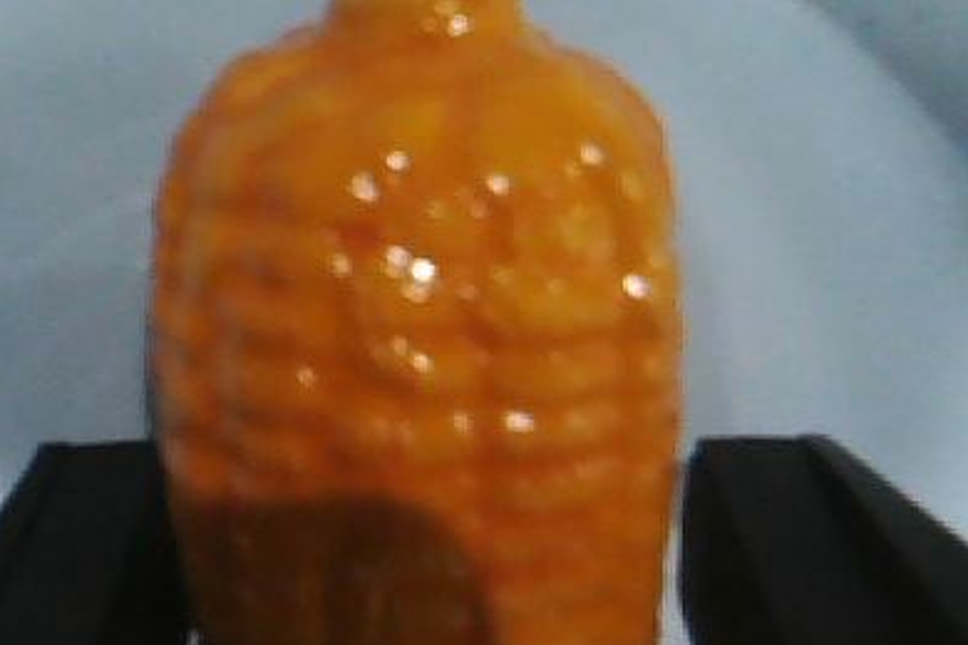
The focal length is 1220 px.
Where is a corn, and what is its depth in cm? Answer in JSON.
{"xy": [418, 279], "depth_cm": 9.0}
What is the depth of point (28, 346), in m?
0.13
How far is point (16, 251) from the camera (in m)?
0.13
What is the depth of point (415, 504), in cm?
9.2
